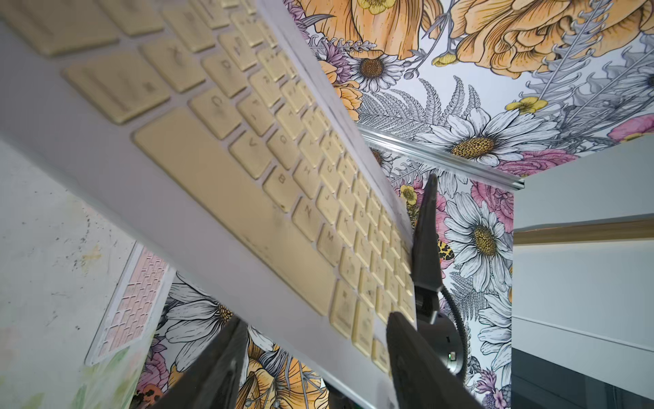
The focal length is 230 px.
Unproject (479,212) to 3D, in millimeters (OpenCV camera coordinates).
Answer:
(530, 45, 762)

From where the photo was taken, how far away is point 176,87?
2.70 inches

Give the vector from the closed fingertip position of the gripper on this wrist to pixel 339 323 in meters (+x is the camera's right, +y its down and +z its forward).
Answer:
(0.008, -0.001, 0.000)

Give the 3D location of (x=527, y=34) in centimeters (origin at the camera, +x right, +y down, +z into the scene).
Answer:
(34.9, -25.7, 38.4)

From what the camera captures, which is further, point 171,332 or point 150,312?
point 171,332

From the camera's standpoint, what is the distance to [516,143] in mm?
634

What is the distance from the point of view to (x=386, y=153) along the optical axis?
0.735 meters

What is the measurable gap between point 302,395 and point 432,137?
29.36 inches

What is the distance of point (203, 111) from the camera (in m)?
0.073

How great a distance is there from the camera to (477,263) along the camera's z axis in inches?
28.45

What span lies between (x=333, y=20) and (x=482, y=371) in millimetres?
928

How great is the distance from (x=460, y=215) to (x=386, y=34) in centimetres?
57.2

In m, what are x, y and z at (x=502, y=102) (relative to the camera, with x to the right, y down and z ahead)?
(0.415, -0.204, 0.521)

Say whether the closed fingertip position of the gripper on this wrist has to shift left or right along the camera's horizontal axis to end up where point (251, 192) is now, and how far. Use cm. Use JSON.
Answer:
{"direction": "left", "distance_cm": 2.4}

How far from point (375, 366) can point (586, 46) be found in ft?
1.942

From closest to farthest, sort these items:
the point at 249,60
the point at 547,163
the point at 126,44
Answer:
the point at 126,44 → the point at 249,60 → the point at 547,163

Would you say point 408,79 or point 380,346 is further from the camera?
point 408,79

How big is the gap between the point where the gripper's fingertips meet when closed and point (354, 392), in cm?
2.6

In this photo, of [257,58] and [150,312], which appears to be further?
[150,312]

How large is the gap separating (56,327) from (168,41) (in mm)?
301

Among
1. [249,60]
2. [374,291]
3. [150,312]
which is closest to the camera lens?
[249,60]

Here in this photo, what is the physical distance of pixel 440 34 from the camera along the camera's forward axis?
41.2cm

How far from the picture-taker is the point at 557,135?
57.7 centimetres

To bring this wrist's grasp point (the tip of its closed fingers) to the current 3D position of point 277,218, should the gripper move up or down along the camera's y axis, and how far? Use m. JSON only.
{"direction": "up", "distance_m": 0.043}

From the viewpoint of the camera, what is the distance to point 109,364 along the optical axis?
0.323 m

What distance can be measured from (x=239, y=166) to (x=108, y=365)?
1.398 ft

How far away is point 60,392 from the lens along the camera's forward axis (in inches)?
9.65
